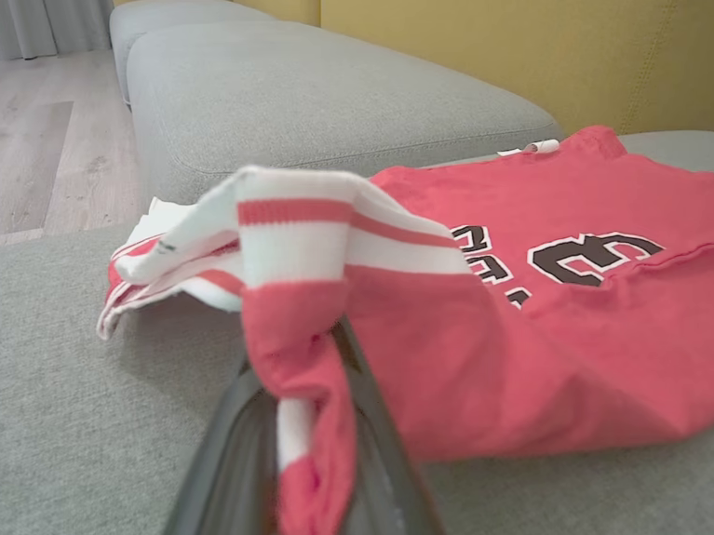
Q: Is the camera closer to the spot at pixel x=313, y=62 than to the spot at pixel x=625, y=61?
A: No.
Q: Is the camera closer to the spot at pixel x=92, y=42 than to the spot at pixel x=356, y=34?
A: No.
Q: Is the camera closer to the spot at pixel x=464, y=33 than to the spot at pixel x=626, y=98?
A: No.
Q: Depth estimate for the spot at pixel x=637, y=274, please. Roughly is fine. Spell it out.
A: Two hundred thirty millimetres.
